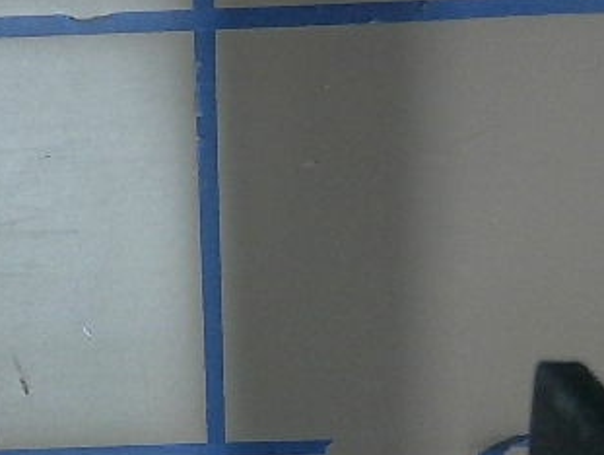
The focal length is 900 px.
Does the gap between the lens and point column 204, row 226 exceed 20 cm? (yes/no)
Yes.
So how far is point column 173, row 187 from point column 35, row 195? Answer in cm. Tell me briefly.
A string stretched from point column 173, row 187 to point column 35, row 195 would measure 6.7 cm.
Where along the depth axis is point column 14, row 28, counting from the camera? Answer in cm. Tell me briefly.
In this image, the depth of point column 14, row 28 is roughly 39.6 cm.
